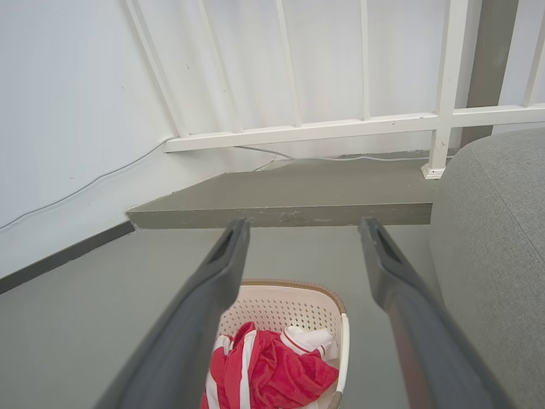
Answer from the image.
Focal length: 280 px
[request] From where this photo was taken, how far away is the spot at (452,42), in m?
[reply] Somewhere near 0.60 m.
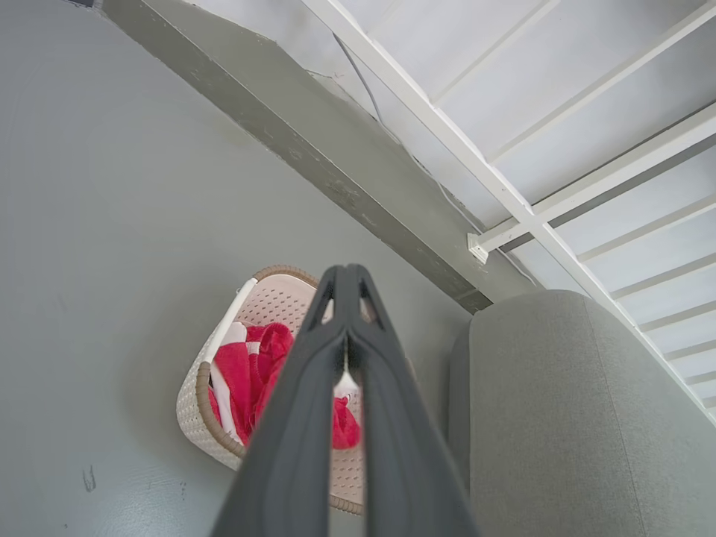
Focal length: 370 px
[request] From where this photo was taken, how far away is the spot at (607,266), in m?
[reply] Somewhere near 1.07 m.
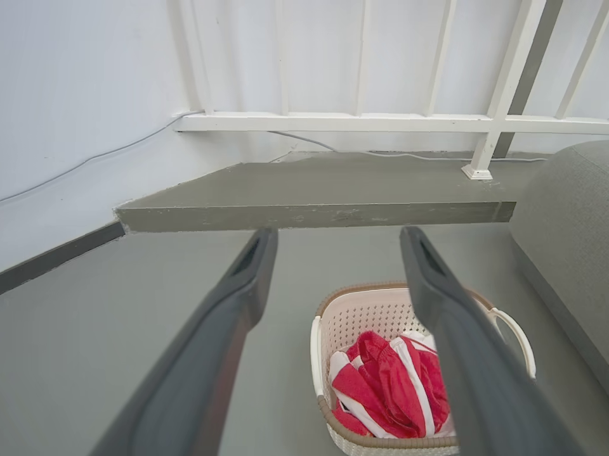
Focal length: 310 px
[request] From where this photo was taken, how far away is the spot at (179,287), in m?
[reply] Somewhere near 0.69 m.
